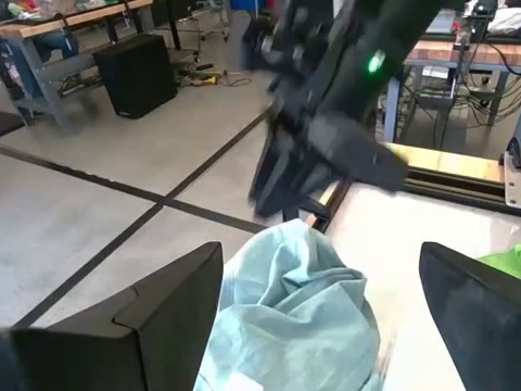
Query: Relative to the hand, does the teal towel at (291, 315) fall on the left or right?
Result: Hmm, left.
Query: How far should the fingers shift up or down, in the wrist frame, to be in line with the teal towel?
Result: Estimate: 0.157 m down.
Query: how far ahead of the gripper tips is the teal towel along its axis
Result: 0.172 m ahead.
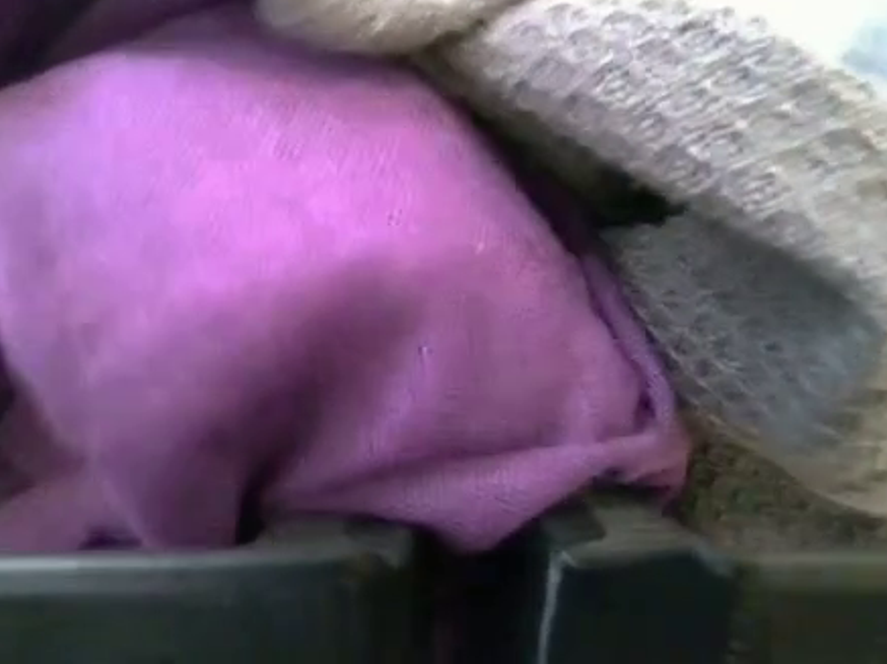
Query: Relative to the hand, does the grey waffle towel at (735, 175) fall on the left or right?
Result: Hmm, right.
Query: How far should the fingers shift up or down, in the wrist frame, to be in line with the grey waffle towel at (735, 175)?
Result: Estimate: 0.044 m up.
